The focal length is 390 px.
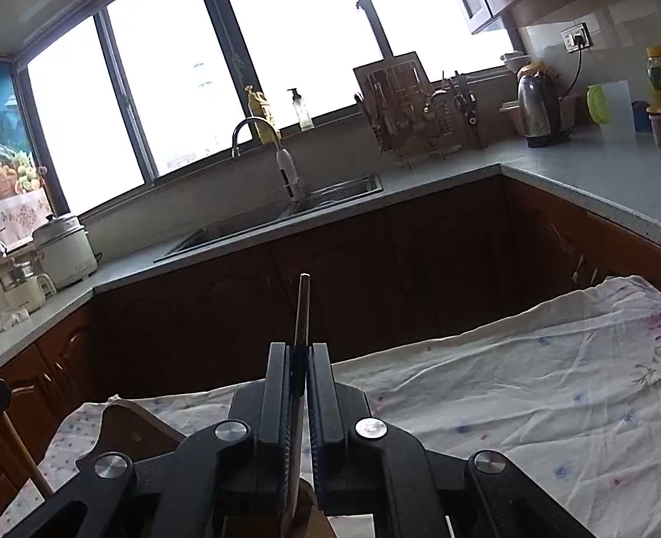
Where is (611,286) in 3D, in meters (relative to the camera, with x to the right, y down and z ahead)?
(0.329, 0.023, 0.368)

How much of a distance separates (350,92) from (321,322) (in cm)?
106.8

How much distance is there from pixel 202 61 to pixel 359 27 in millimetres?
776

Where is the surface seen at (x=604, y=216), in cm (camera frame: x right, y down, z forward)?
(46.2, -8.1, 53.2)

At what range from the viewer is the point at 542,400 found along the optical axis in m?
0.290

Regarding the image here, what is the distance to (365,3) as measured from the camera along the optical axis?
1.502 meters

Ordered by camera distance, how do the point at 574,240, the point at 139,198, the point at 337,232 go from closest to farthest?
1. the point at 574,240
2. the point at 337,232
3. the point at 139,198

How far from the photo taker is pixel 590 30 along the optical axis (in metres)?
0.942

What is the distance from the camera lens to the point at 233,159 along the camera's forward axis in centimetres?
165.9

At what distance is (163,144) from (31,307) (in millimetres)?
1061

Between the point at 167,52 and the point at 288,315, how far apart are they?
4.837 ft

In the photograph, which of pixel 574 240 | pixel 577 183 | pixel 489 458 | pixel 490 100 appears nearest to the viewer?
pixel 489 458

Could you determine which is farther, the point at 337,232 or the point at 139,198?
the point at 139,198

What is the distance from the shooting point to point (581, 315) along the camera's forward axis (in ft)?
1.172

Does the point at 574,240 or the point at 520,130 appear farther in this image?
the point at 520,130

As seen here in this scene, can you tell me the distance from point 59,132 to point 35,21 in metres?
0.728

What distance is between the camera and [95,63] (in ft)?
5.378

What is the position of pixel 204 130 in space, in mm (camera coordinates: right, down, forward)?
(-614, -680, 1767)

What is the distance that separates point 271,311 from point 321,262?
23.2cm

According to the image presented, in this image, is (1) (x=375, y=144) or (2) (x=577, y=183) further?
(1) (x=375, y=144)

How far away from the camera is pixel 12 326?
1050 millimetres

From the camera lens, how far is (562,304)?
1.245ft

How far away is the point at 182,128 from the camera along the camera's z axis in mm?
1770
